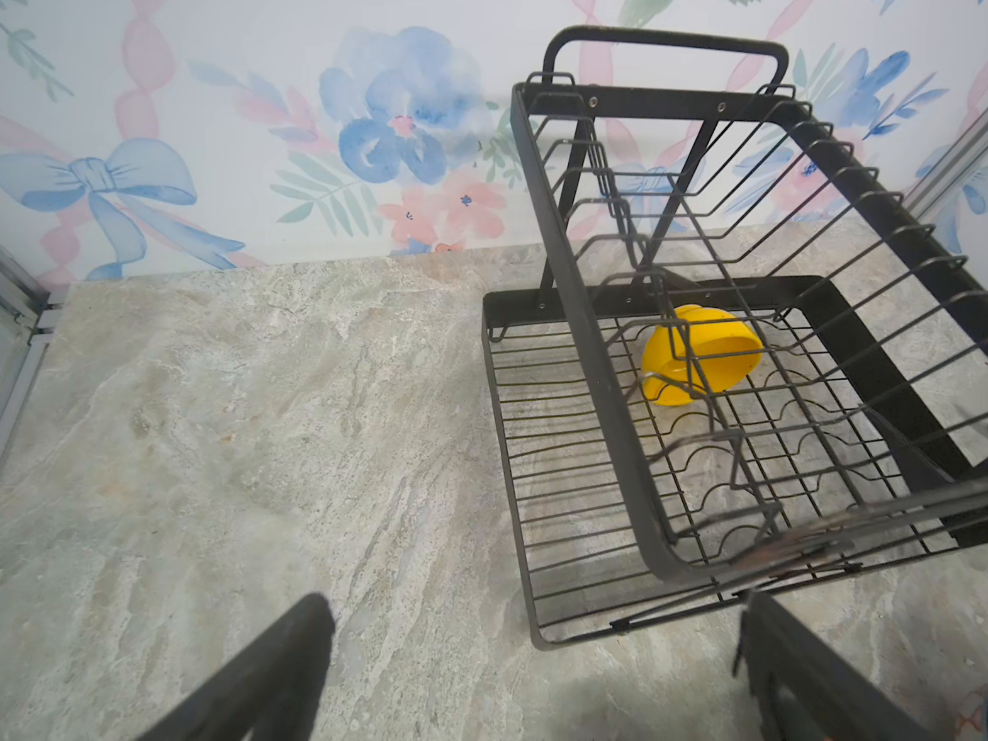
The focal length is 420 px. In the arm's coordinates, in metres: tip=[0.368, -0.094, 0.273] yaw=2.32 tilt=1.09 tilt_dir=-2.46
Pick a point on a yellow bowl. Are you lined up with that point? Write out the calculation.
Yellow bowl: pixel (712, 338)
Going straight down, the gripper lands at: (485, 675)
Gap right in the picture ≈ 0.174 m
Gap up in the picture ≈ 0.218 m
Picture right, in the arm's axes = (cos(yaw), sin(yaw)) = (cos(2.32), sin(2.32)) = (-0.681, 0.732)
Picture up, in the arm's axes = (-sin(yaw), cos(yaw)) = (-0.732, -0.681)
Move = gap right * picture right + gap up * picture up = 0.174 * (-0.681, 0.732) + 0.218 * (-0.732, -0.681) = (-0.278, -0.021) m
New position = tip + move = (0.368, -0.094) + (-0.278, -0.021) = (0.090, -0.115) m
Length of the move = sqrt((-0.278)^2 + (-0.021)^2) = 0.279 m
Lined up (within 0.02 m)? 0.279 >= 0.02, so no
